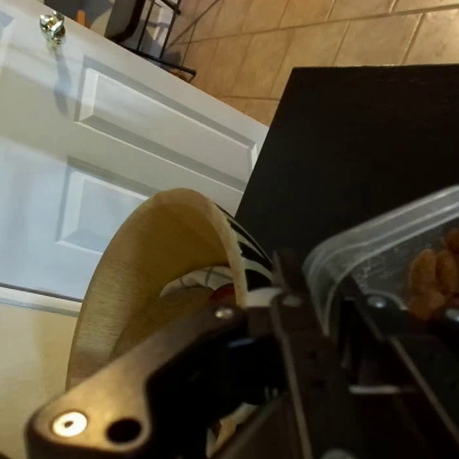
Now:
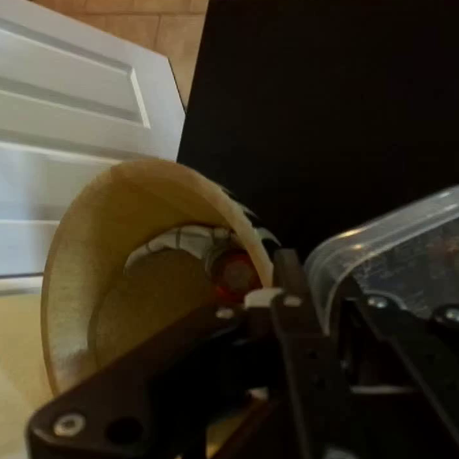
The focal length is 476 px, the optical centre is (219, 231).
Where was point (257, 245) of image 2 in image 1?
[240, 274]
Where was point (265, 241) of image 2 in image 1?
[249, 271]
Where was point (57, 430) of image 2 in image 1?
on the gripper
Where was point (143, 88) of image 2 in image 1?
hidden
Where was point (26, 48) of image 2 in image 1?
[163, 114]
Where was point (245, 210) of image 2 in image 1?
[242, 240]
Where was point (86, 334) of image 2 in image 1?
[111, 350]
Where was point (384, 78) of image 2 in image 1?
[431, 147]
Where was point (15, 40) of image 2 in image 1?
[155, 106]
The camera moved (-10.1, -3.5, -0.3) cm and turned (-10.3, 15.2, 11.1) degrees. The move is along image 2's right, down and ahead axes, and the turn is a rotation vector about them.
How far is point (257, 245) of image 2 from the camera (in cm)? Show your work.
Match in image 1: (240, 274)
Lens distortion: small
With the camera's turn undone = (240, 274) rotated by (10.3, -15.2, -11.1) degrees = (112, 196)
Shift in x = 112 - 257 = -145 px
Pixels from centre = 112 - 219 = -107 px
Depth = (focal length * move right - pixels from centre * move ahead) / shift = (476 * (-10.1) - (-107) * (-0.3)) / (-145) = (-4807.6 - 32.1) / (-145) = -4839.7 / (-145) = 33.4 cm
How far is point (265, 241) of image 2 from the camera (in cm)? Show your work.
Match in image 1: (249, 271)
Lens distortion: small
With the camera's turn undone = (249, 271) rotated by (10.3, -15.2, -11.1) degrees = (121, 191)
Shift in x = 121 - 265 = -144 px
Pixels from centre = 121 - 219 = -98 px
Depth = (focal length * move right - pixels from centre * move ahead) / shift = (476 * (-10.1) - (-98) * (-0.3)) / (-144) = (-4807.6 - 29.4) / (-144) = -4837 / (-144) = 33.6 cm
